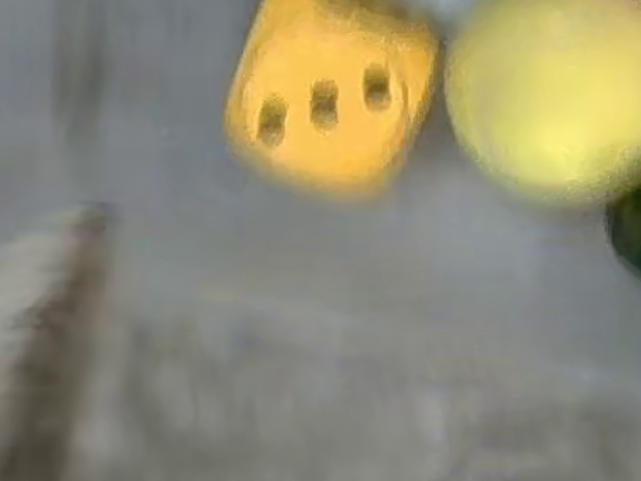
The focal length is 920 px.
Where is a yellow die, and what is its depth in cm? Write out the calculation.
Pixel: (338, 63)
Edges: (244, 54), (423, 118)
Span in the image = √((423 - 244)² + (118 - 54)²) = 190 px
Real span ≈ 5.2 cm
Depth = focal length × real span / span in the image = 920 × 5.2 / 190 = 25.2 cm
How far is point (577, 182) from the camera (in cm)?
25.5
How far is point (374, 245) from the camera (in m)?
0.325
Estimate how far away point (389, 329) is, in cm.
34.1
